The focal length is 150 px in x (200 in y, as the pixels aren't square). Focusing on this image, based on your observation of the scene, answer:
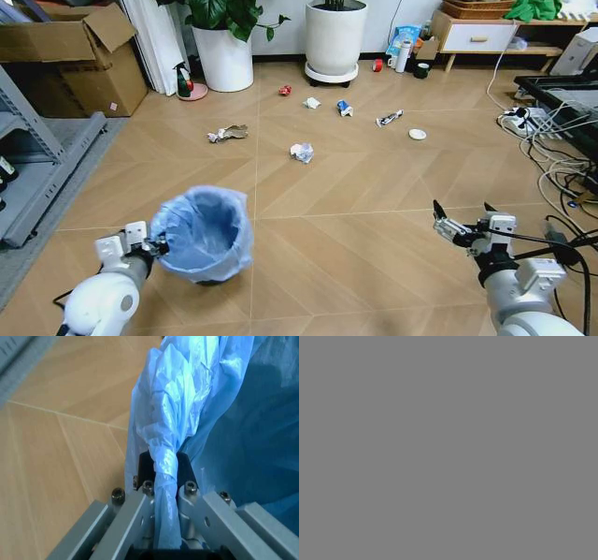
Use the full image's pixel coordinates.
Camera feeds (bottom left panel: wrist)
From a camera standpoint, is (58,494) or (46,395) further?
(46,395)

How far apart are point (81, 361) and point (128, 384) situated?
9.46 inches

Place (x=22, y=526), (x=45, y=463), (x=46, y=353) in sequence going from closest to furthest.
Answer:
(x=22, y=526) < (x=45, y=463) < (x=46, y=353)

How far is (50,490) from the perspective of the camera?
0.410m

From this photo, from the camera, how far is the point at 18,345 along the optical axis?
611 mm

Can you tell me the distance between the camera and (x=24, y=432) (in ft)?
1.584

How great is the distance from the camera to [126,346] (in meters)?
0.750

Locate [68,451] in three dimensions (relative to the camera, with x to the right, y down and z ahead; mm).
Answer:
(-249, 8, 466)

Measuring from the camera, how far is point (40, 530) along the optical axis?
0.366 m

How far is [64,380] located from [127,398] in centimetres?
26.6

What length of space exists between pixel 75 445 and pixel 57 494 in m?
0.123

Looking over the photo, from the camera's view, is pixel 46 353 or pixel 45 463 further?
pixel 46 353

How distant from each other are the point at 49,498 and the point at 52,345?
0.583 m

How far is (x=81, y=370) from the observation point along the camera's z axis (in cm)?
64.2

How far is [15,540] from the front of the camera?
0.351m

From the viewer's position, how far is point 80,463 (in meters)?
0.453

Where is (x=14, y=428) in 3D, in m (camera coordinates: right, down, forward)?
(-0.435, -0.047, 0.484)
